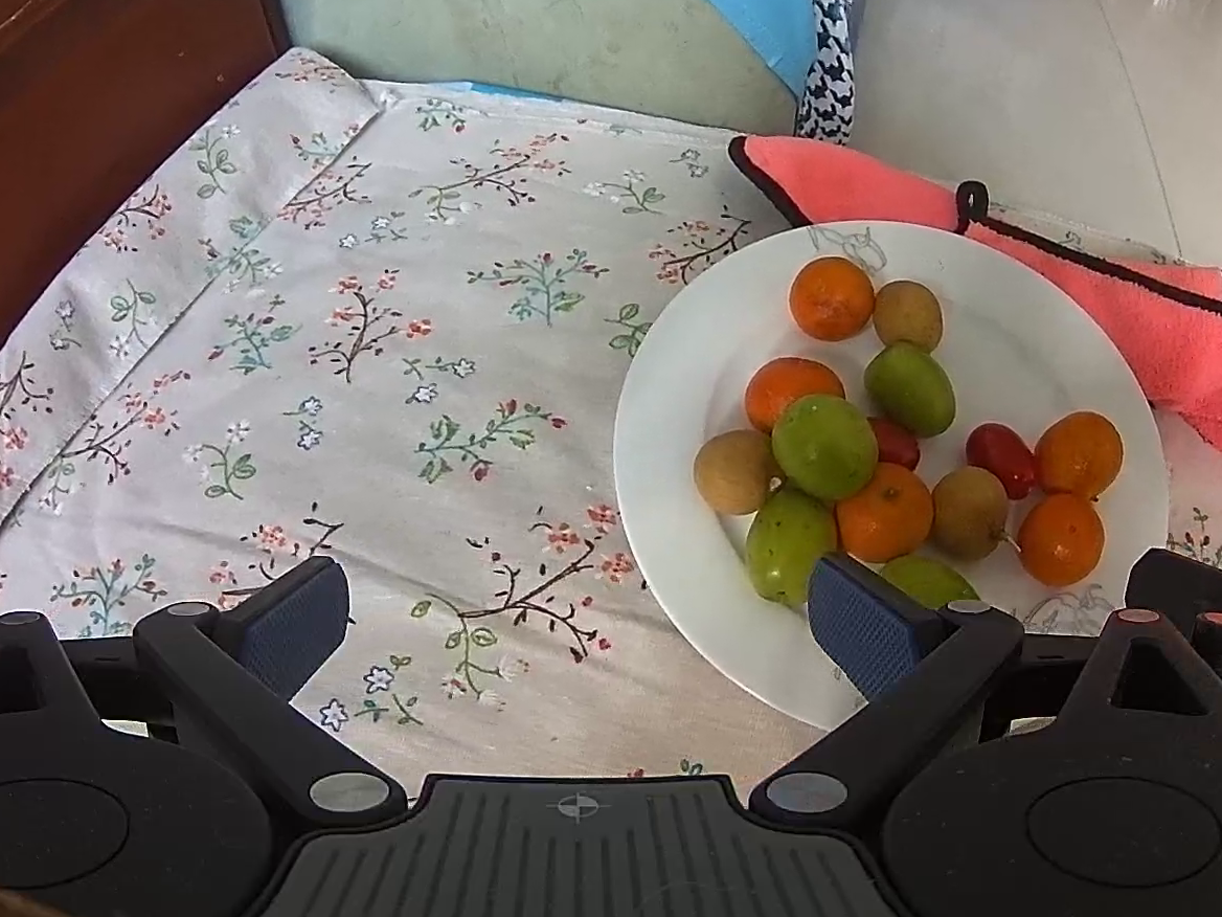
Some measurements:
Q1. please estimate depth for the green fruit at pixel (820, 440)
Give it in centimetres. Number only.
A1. 21.7

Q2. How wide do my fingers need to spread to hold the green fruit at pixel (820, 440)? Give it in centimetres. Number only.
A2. 2.9

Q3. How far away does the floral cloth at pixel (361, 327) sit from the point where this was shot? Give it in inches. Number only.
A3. 12.5

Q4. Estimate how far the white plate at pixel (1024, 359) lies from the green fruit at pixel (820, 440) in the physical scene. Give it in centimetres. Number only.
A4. 11.7

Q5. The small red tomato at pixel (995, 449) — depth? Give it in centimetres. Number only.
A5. 23.3

